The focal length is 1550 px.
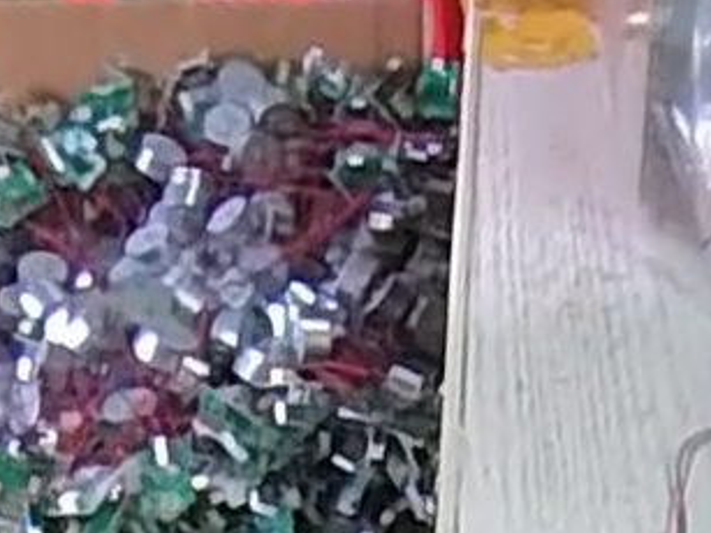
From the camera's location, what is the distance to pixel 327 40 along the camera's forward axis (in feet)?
2.866

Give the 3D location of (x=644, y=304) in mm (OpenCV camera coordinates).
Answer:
(85, 11, 454)

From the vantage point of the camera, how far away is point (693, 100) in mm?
447

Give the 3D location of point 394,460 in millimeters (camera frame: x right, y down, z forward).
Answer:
(14, 70, 559)

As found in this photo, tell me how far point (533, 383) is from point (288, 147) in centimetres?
39.0

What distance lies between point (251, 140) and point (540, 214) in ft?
1.075

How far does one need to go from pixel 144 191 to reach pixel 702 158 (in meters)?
0.409

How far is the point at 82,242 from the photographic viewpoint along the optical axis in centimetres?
80.0

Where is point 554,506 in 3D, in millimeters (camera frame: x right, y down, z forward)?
(50, 60, 386)

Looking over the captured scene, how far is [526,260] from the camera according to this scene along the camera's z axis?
474mm

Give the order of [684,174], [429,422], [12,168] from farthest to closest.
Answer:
[12,168]
[429,422]
[684,174]

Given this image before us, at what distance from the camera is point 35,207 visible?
2.692 feet

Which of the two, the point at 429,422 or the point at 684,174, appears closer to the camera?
the point at 684,174

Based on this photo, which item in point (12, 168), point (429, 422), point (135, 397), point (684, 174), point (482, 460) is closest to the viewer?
point (482, 460)

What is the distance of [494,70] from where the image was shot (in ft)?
1.892

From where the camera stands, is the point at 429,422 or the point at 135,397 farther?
the point at 135,397

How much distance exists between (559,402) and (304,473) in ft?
0.585

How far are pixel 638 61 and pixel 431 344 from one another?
16.1cm

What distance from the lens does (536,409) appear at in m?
0.416

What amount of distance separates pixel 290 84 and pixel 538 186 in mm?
351

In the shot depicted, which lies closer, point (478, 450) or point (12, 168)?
point (478, 450)

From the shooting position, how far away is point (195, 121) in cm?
81.2

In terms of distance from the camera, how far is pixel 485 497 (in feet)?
1.285
